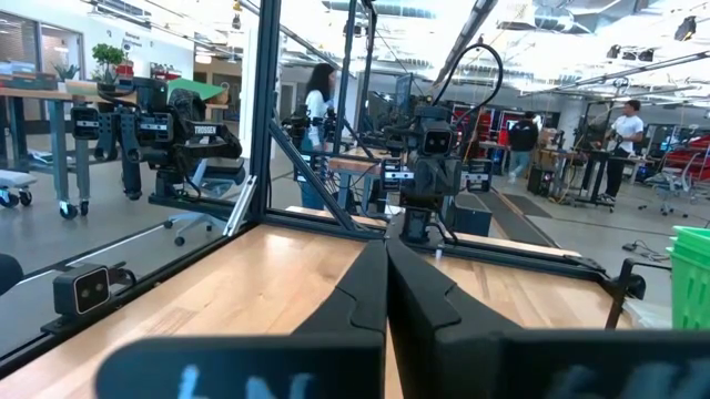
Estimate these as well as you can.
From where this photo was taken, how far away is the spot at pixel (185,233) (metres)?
approx. 2.92 meters
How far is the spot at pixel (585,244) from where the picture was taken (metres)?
approx. 3.52 meters
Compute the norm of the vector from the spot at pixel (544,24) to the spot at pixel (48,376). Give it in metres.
approx. 5.64 meters
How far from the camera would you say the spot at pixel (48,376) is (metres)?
approx. 0.33 meters
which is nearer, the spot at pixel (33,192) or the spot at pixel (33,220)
the spot at pixel (33,220)
